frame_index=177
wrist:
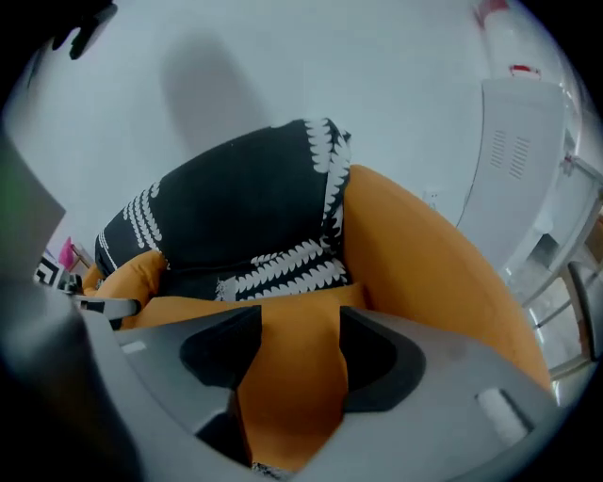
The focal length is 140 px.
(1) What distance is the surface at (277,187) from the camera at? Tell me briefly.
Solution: Depth: 27.0 cm.
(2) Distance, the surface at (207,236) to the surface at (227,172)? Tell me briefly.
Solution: 16.7 cm
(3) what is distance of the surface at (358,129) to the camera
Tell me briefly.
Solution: Close to 27.0 cm.
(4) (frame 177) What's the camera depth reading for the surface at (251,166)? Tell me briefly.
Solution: The depth is 25.8 cm.
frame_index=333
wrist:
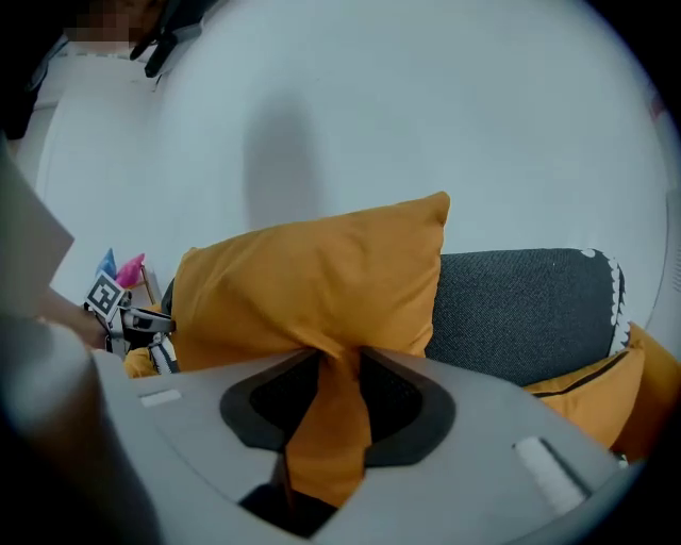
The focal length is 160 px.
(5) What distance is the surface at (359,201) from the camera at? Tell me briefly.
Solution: That's 24.7 cm.
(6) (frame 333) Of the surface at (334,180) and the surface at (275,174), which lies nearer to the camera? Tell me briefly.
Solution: That's the surface at (334,180).
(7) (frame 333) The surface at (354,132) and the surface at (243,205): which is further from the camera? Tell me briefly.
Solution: The surface at (243,205) is the more distant one.
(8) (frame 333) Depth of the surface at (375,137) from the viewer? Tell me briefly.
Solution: It's 20.9 cm away.
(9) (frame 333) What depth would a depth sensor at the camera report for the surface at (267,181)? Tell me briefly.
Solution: Its depth is about 30.1 cm.
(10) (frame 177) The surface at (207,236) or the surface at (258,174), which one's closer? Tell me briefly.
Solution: That would be the surface at (258,174).
